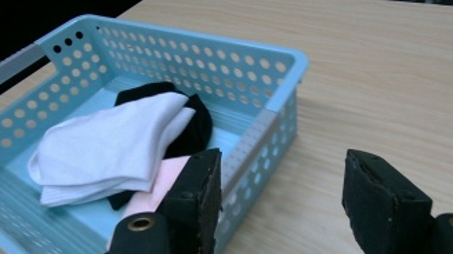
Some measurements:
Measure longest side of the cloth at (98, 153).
Roughly 14.0 cm at its longest.
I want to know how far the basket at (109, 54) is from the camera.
Maybe 36.9 cm.
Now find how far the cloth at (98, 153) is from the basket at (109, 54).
Best guess: 16.6 cm.
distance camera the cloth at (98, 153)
Roughly 26.5 cm from the viewpoint.
